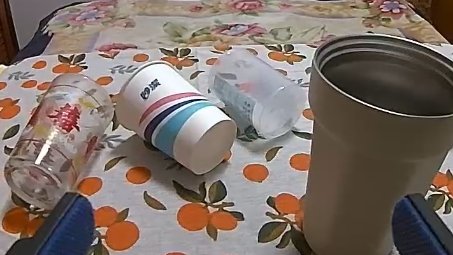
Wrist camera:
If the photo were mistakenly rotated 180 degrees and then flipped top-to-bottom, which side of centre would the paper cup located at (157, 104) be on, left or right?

right

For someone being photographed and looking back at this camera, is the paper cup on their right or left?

right

